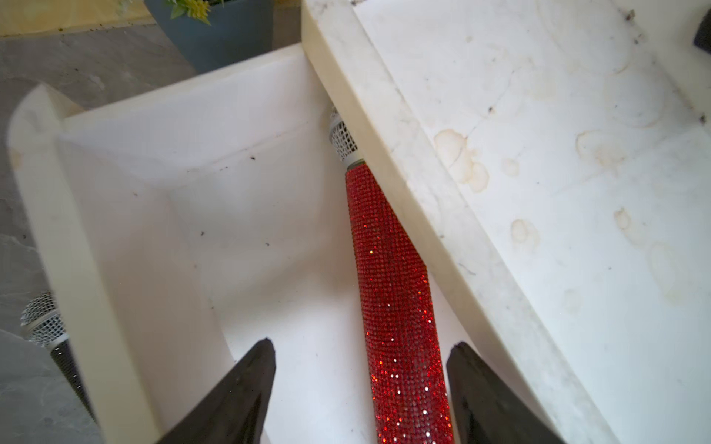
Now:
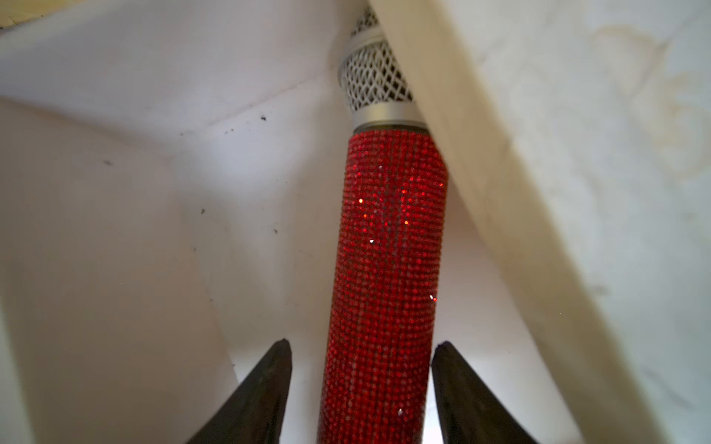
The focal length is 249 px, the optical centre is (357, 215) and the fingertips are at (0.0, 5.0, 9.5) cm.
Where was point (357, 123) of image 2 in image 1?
[350, 162]
